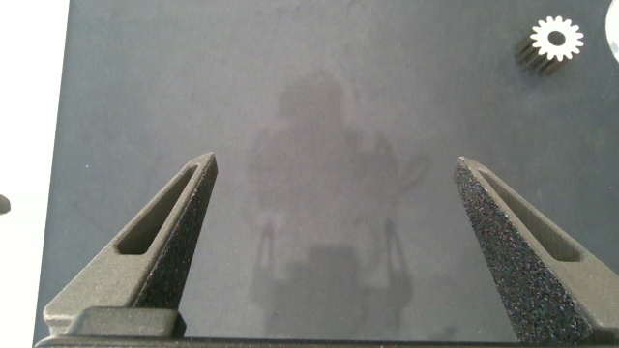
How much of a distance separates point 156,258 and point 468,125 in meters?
0.29

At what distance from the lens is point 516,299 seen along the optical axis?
86mm

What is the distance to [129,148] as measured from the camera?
11.68 inches

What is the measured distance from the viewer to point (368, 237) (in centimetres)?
27.1

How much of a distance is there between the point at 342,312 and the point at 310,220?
0.08 meters

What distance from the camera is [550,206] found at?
268 mm

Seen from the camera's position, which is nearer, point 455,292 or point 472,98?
point 455,292

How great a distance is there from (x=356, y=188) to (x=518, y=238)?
196 millimetres

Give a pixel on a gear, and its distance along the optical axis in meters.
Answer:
(555, 39), 0.275 meters

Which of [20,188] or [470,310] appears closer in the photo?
[470,310]

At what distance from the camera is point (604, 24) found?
29.7cm

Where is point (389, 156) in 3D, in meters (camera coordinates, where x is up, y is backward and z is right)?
(0.016, -0.284, 0.072)

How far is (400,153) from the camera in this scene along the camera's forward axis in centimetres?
28.4

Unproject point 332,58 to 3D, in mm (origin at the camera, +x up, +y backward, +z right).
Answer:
(112, -305, 22)

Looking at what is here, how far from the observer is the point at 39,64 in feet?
1.05

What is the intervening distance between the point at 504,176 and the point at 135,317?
0.30m

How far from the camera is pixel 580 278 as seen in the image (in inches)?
2.81
